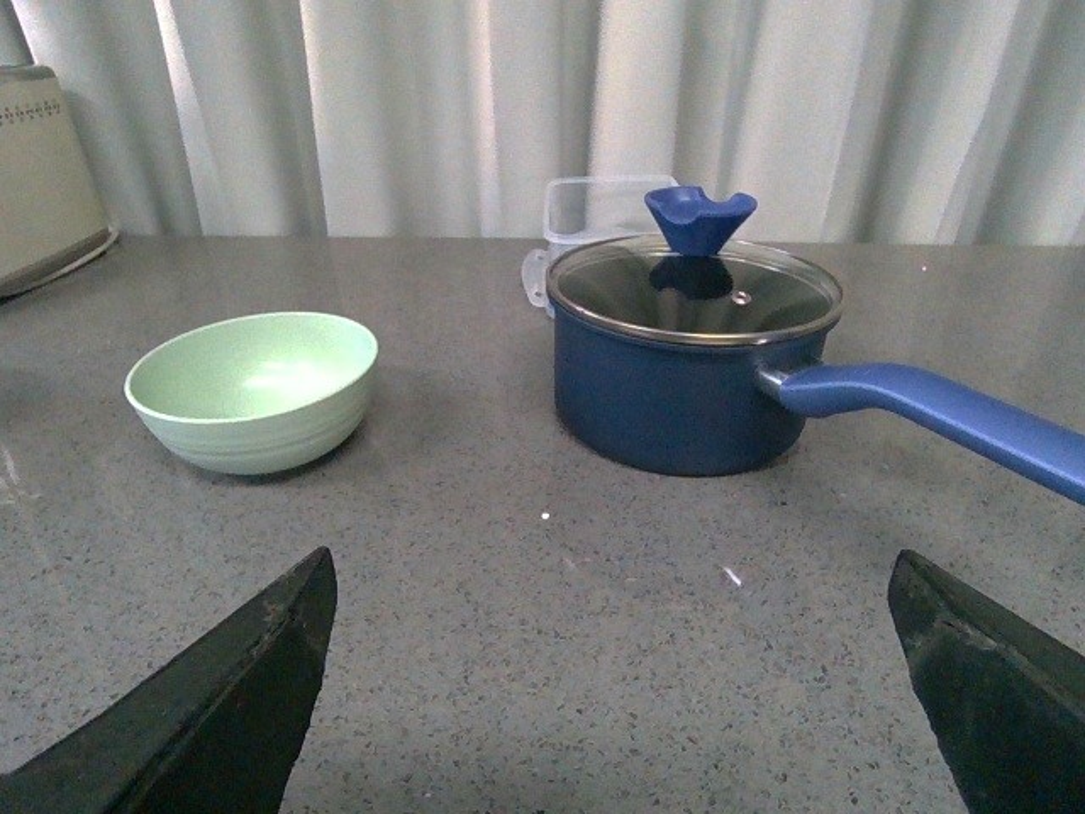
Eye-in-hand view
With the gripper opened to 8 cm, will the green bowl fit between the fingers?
no
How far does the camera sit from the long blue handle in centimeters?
roughly 26.3 cm
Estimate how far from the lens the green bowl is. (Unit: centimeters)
roughly 43.6 cm
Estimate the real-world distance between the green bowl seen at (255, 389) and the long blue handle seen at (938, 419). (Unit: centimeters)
roughly 38.3 cm
